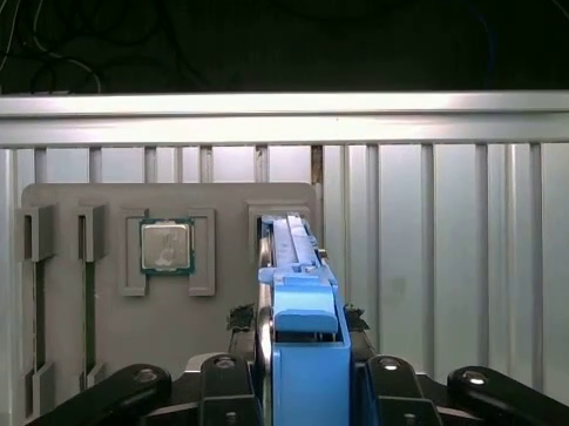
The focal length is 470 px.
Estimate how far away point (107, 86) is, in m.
1.17
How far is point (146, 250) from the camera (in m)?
0.31
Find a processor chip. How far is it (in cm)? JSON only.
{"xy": [164, 238], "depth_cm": 31.2}
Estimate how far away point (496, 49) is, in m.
1.17
